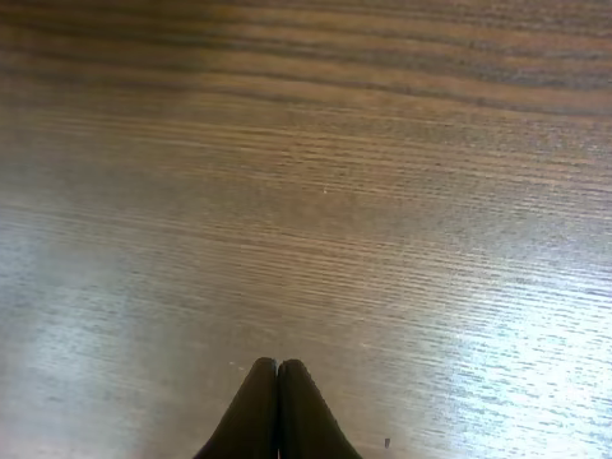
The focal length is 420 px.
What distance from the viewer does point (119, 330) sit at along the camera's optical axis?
0.229 m

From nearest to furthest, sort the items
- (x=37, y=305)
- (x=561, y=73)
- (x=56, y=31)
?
1. (x=561, y=73)
2. (x=56, y=31)
3. (x=37, y=305)

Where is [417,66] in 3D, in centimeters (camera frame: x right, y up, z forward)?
(4.5, 6.6, 17.0)

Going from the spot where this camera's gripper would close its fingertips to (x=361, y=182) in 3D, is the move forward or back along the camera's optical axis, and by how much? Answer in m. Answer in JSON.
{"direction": "forward", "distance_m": 0.091}

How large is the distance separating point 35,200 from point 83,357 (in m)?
0.097

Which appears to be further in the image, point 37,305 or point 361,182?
point 37,305

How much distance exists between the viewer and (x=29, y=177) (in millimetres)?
210

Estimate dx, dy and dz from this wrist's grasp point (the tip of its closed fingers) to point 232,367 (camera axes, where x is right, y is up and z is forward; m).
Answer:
(-0.034, -0.041, 0.129)

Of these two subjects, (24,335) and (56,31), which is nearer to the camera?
(56,31)

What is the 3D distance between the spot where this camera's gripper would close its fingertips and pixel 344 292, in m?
0.110

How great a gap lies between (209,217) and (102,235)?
6.2 centimetres

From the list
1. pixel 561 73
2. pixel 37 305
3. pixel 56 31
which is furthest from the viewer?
pixel 37 305

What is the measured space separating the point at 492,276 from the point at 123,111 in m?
0.187

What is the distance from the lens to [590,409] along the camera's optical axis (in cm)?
20.0

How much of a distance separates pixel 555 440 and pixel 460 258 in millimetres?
105

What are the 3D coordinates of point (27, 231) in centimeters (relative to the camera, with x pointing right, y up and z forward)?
(-15.5, -0.1, 22.0)

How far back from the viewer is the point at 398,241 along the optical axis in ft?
0.627

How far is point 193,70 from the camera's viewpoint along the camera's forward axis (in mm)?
183

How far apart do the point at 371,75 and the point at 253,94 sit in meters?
0.051

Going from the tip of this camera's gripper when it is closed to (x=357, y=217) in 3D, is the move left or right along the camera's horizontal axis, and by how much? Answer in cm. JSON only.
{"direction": "right", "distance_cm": 3.0}

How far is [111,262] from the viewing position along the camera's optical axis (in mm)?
217

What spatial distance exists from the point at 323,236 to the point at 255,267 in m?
0.038

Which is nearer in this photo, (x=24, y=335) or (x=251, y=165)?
(x=251, y=165)

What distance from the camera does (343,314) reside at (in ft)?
0.673

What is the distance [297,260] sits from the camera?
7.90 inches

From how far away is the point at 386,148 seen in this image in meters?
0.181

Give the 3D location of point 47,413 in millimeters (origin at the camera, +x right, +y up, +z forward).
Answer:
(-168, -120, 256)
